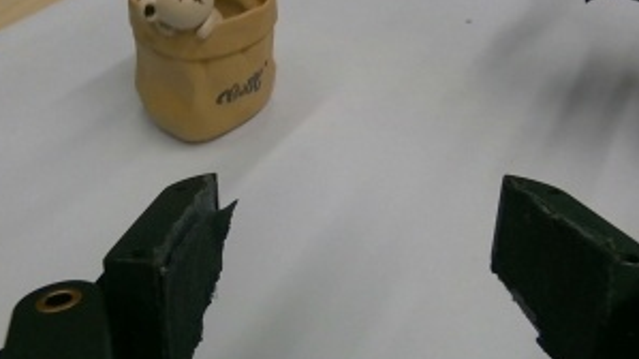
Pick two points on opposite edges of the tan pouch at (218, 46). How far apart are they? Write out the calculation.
Physical span ≈ 7.4 cm
Endpoints: (137, 54), (273, 42)
Apparent span = √((273 − 137)² + (54 − 42)²) = 137 px
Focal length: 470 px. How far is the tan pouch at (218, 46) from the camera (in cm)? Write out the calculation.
Distance from the camera = focal length × physical span / apparent span = 470 × 7.4 / 137 = 25.4 cm
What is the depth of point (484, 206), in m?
0.28
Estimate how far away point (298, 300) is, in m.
0.23
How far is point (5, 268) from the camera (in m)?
0.22
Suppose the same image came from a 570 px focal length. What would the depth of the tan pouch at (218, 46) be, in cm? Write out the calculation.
Distance from the camera = focal length × physical span / apparent span = 570 × 7.4 / 137 = 30.8 cm
